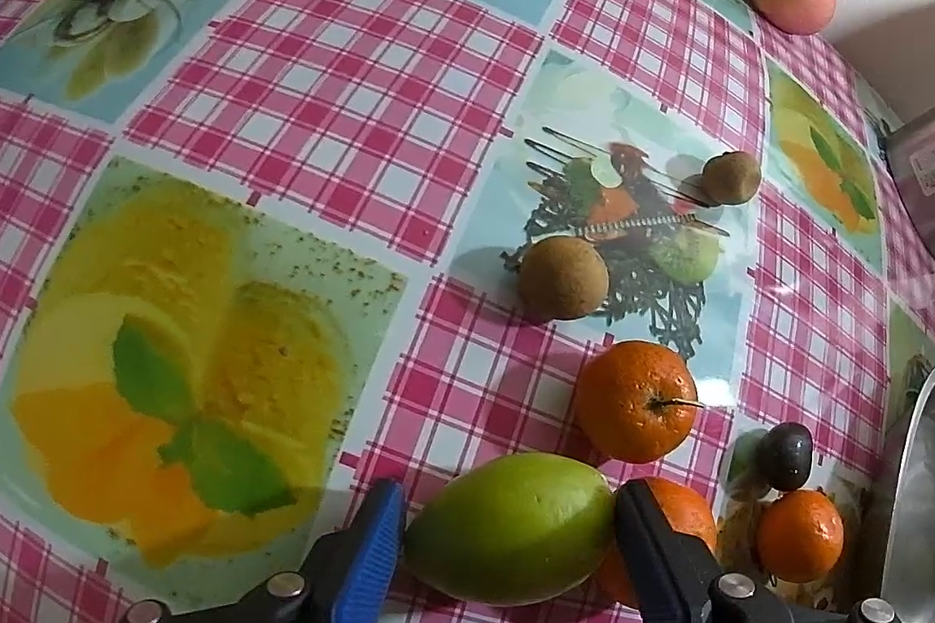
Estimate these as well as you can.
- Suppose a robot must pull the steel bowl at column 923, row 446, not push it, so it ends up further off-centre in the image. Which side of the steel bowl at column 923, row 446 should the gripper hold, left or right?
- Right.
- If the image were flipped horizontally, which would be further left, the orange at column 801, row 528 or the green mango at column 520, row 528?
- The orange.
- Cutting a strip off one side of this photo to lose the green mango but keep the orange at column 801, row 528, which side should I cut, right or left?
- Left.
- To centre the steel bowl at column 923, row 446 by extending the frame, which side should I extend, left or right?
- Right.
- Suppose you stand behind the camera facing the same way. Which shoulder, left or right, is the tangerine at column 638, row 399 farther from?
- Left.
